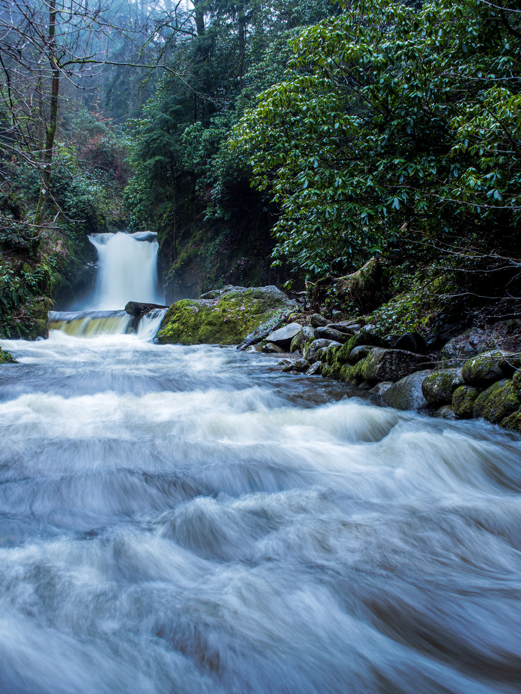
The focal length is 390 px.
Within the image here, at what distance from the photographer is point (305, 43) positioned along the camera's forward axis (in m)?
5.20

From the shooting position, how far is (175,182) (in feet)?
65.2

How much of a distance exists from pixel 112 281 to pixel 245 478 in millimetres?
19436

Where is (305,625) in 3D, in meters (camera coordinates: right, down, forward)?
(0.19, 1.17, 1.63)

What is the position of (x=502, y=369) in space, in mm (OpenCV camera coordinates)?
(2427, 229, 3893)

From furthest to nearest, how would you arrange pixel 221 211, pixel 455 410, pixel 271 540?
pixel 221 211, pixel 455 410, pixel 271 540

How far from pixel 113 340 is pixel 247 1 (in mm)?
15930

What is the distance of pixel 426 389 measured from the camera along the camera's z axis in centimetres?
464

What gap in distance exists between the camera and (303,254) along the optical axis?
20.4ft

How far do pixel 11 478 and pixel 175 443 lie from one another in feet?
4.40

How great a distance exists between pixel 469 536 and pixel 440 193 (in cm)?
398

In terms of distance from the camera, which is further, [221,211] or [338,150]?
[221,211]

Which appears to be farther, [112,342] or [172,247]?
[172,247]

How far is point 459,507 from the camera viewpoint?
9.02ft

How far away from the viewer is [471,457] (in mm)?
3459

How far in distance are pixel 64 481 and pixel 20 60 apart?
10.1ft

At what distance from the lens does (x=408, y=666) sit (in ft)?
4.64

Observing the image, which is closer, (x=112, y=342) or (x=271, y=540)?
(x=271, y=540)

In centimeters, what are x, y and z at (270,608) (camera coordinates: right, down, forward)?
(4, 115, 171)

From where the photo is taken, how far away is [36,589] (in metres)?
1.75

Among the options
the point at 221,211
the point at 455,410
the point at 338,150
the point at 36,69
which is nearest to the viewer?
the point at 36,69

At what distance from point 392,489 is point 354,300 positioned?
242 inches

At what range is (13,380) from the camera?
5.83 m
